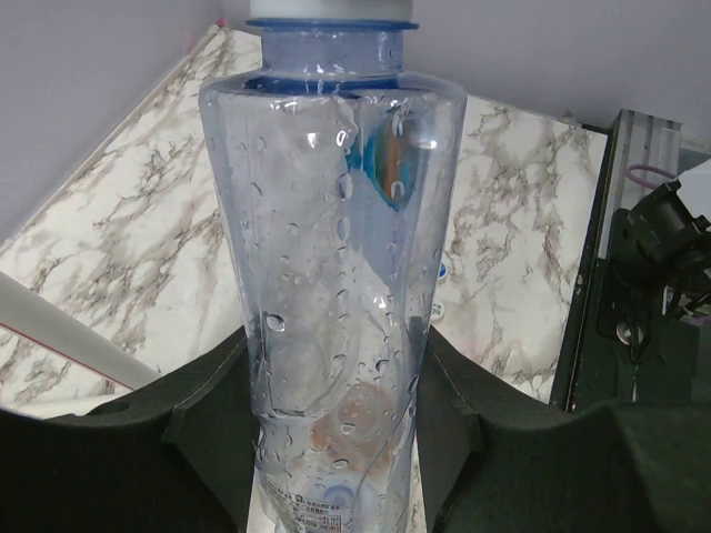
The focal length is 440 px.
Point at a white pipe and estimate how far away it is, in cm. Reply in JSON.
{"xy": [30, 317], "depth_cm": 24.8}
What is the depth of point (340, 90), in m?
0.072
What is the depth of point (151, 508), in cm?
6.4
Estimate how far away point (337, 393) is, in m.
0.098
